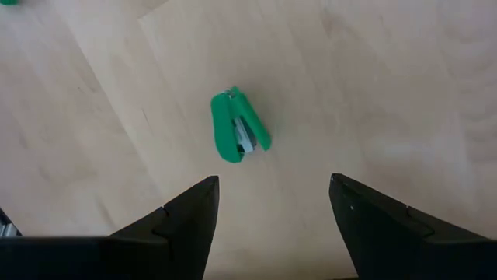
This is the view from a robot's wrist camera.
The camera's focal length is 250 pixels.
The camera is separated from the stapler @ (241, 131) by 14 centimetres.
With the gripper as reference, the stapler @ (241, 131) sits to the left.
